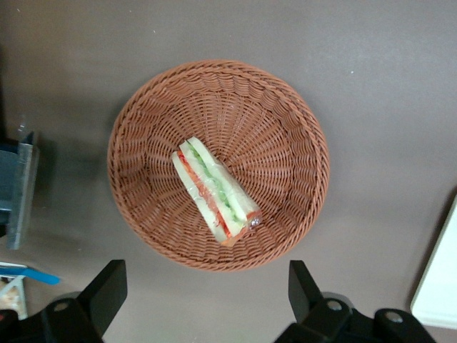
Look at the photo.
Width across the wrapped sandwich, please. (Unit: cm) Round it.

6

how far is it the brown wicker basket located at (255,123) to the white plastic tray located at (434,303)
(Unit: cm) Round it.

43

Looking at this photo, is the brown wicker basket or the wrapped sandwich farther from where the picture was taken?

brown wicker basket

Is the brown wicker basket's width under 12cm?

no

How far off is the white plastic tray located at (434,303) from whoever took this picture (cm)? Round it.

47

